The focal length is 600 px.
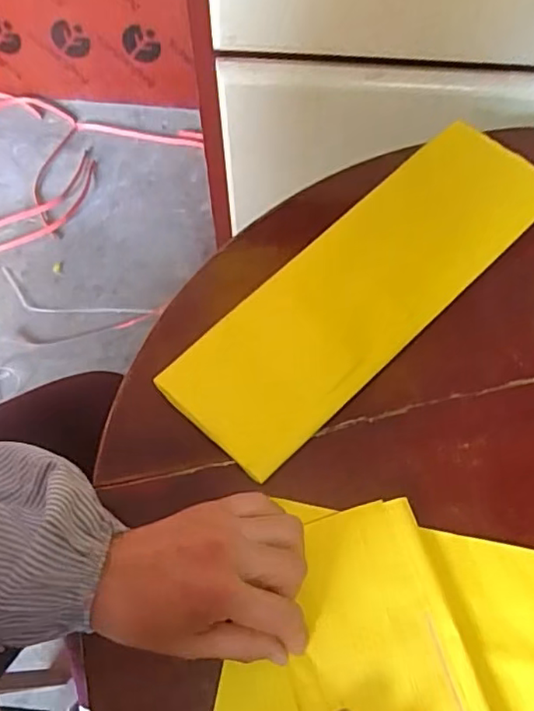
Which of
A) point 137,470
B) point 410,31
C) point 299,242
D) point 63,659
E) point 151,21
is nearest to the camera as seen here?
point 137,470

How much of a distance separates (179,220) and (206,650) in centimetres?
96.2

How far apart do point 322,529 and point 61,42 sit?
1166 millimetres

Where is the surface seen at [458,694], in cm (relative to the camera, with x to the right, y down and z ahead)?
(11.6, 20.5, 33.6)

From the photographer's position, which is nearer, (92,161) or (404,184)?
(404,184)

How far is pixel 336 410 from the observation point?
1.441 feet

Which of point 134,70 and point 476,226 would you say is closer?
point 476,226

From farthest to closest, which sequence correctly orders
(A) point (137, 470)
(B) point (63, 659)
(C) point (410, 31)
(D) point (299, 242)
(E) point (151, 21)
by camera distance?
(E) point (151, 21), (B) point (63, 659), (C) point (410, 31), (D) point (299, 242), (A) point (137, 470)

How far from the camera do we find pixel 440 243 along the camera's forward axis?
0.51 m

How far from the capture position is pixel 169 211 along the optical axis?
3.914 feet

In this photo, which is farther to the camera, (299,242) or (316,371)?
(299,242)

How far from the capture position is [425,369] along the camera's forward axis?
0.46 meters

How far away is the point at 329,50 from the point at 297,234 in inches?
8.28

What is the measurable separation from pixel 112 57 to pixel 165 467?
1.07 m

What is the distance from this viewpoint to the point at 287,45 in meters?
0.62

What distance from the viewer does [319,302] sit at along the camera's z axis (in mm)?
472

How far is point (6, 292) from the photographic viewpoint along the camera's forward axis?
43.84 inches

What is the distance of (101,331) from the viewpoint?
106.6 centimetres

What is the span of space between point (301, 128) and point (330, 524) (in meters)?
0.44

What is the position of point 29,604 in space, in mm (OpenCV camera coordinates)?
(-129, 135, 301)

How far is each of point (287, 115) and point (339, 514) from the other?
438 millimetres

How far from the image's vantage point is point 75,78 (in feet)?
4.25

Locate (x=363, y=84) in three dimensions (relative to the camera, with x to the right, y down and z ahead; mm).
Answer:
(91, -252, 638)
